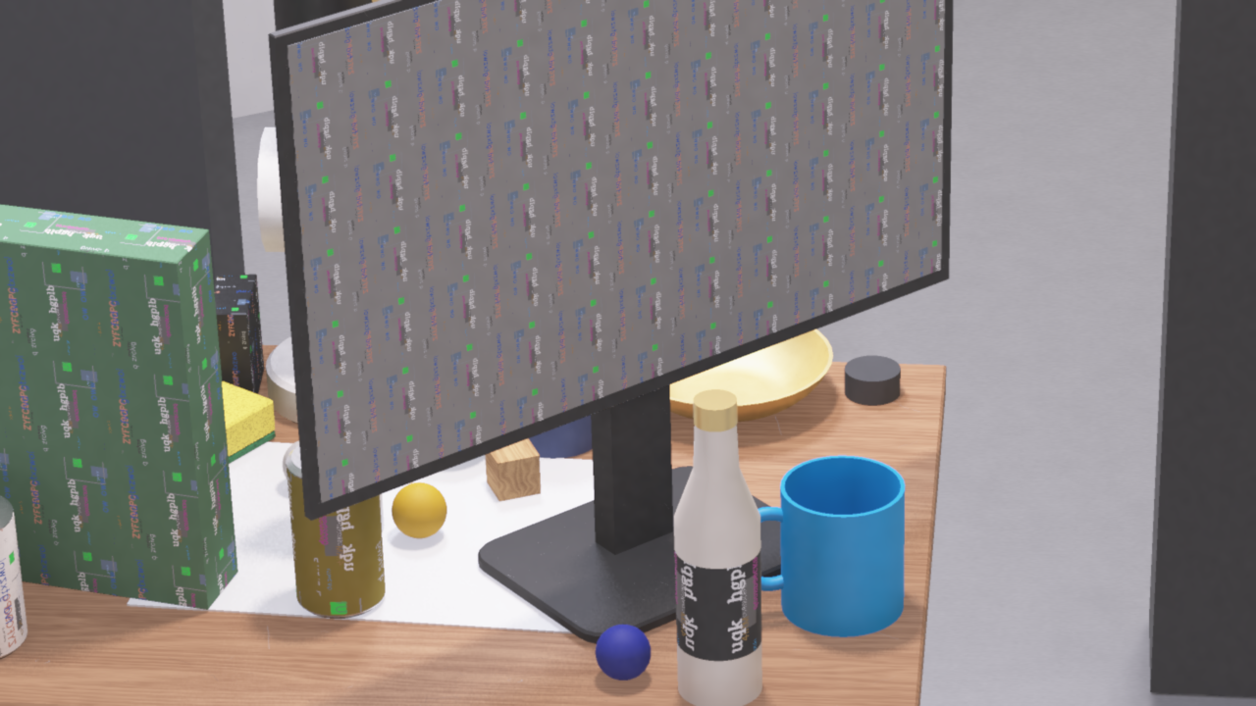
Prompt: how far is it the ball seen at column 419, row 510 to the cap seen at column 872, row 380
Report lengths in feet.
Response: 1.4

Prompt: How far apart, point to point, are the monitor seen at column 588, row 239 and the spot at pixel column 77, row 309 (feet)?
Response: 1.2

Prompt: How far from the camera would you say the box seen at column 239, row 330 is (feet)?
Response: 9.9

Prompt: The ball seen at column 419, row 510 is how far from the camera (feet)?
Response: 9.3

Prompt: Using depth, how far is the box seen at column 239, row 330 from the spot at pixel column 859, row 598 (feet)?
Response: 2.0

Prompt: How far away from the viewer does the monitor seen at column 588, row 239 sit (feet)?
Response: 8.7

